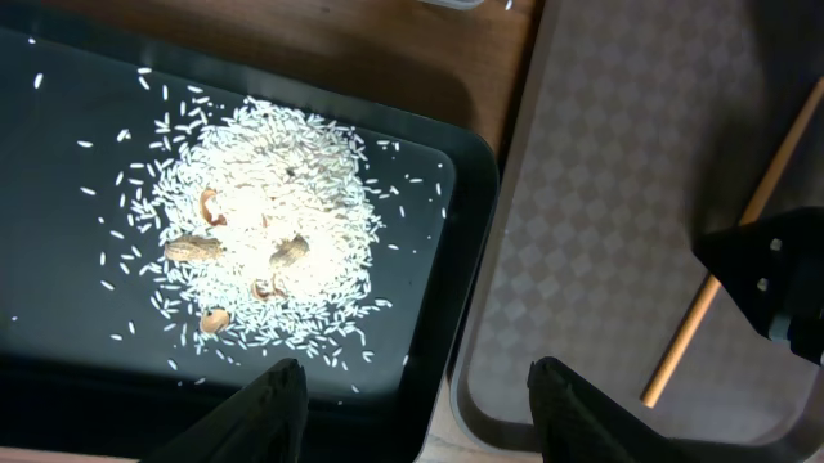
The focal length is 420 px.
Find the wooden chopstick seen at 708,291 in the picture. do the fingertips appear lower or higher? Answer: In the picture, the fingertips appear lower than the wooden chopstick seen at 708,291.
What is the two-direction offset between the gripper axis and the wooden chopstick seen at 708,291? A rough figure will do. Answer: Go 196 millimeters right and 85 millimeters down.
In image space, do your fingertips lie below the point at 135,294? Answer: Yes.
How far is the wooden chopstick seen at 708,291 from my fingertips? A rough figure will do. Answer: Around 267 millimeters, I'd say.
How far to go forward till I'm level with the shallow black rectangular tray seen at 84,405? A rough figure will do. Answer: Something like 78 millimeters.
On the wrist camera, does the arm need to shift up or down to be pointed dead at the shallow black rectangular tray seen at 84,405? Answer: Down in the wrist-cam view.
